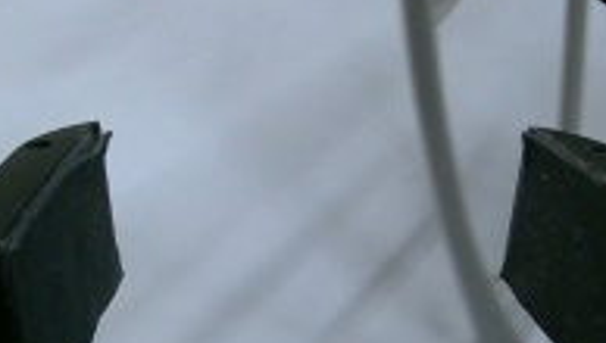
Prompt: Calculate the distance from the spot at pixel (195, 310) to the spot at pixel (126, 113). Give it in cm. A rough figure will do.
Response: 10

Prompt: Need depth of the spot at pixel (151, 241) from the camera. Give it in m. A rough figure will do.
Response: 0.27

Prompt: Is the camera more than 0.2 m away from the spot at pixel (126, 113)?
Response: yep

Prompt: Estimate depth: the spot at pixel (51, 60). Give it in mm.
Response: 317

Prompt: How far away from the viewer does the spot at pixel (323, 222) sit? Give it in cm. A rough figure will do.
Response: 31

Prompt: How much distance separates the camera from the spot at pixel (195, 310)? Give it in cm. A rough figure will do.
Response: 26

